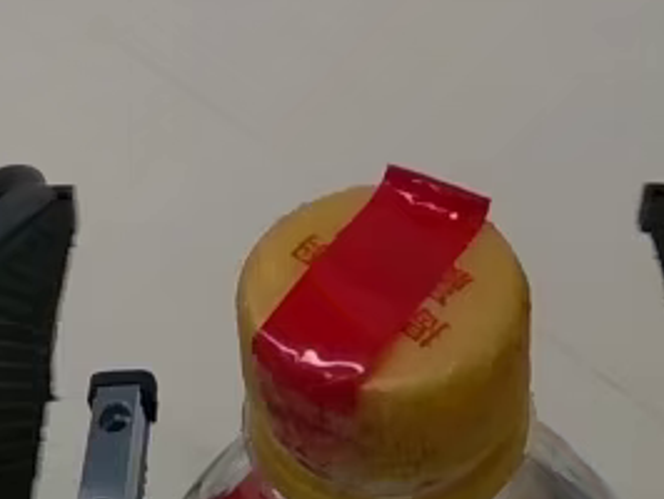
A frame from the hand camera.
is the camera less than 0.3 m away from the spot at [520, 3]
True or false?
Answer:
False.
Identify whichever of the yellow cap near [393, 363] and the spot at [448, 3] lies farther from the camera.
Answer:
The spot at [448, 3].
How much farther from the viewer is the spot at [385, 18] than the spot at [378, 417] (metres)?
Answer:
0.450 m.
State how much farther from the camera the spot at [448, 98] is than the spot at [463, 273]. Give it in metres.
Answer:
0.383 m.
What's the distance to the spot at [425, 36] from the camera position (metres)?
Answer:
0.521 m.
